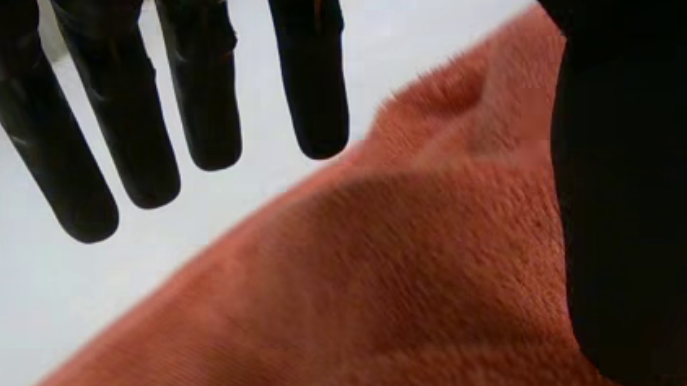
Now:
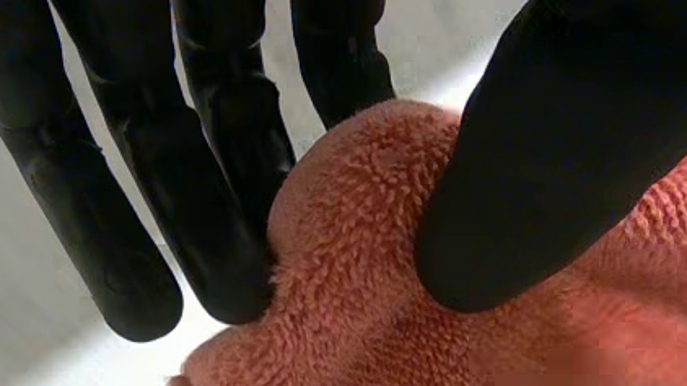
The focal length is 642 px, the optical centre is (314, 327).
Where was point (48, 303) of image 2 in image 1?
out of view
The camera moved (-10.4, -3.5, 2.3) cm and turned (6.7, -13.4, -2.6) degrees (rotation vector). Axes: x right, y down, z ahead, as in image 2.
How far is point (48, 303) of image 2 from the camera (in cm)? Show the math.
Same point in image 1: out of view, so can't triangulate
Depth ≈ 63.5 cm
